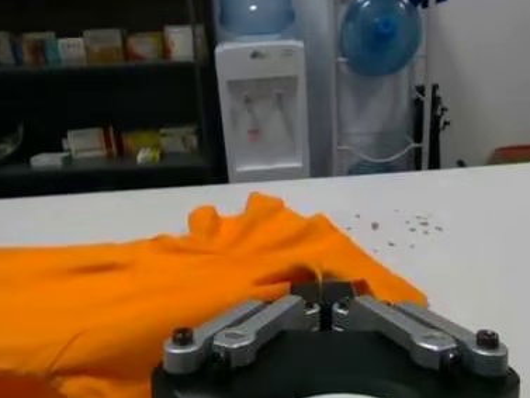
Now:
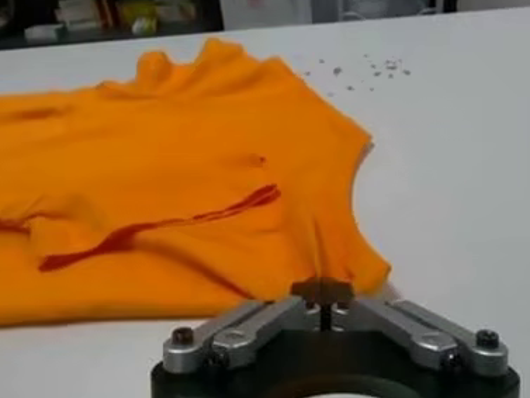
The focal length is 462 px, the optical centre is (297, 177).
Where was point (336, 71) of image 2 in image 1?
[374, 226]
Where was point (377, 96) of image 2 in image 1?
[418, 253]
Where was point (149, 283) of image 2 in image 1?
out of view
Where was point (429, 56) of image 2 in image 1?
[455, 212]
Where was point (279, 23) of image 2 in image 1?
[278, 155]
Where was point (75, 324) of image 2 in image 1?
out of view
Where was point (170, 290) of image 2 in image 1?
out of view
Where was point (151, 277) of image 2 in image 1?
out of view
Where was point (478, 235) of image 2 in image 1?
out of view
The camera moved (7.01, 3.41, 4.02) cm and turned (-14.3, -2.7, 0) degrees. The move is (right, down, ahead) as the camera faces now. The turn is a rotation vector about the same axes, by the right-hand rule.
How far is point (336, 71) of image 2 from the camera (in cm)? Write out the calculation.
Match in image 1: (374, 226)
Lens distortion: small
With the camera's turn undone = (374, 226) rotated by (14.3, 2.7, 0) degrees = (397, 110)
Shift in x = 397 - 336 = 61 px
Pixels from centre = 397 - 297 = 100 px
Depth = (focal length · move right - pixels from centre · move ahead) / shift = (462 · 7.01 - 100 · 4.02) / 61 = (3238.62 - 402) / 61 = 2836.62 / 61 = 46.5 cm
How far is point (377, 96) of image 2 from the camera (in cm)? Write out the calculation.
Match in image 1: (418, 253)
Lens distortion: small
With the camera's turn undone = (418, 253) rotated by (14.3, 2.7, 0) degrees = (440, 137)
Shift in x = 440 - 377 = 63 px
Pixels from centre = 440 - 297 = 143 px
Depth = (focal length · move right - pixels from centre · move ahead) / shift = (462 · 7.01 - 143 · 4.02) / 63 = (3238.62 - 574.86) / 63 = 2663.76 / 63 = 42.3 cm
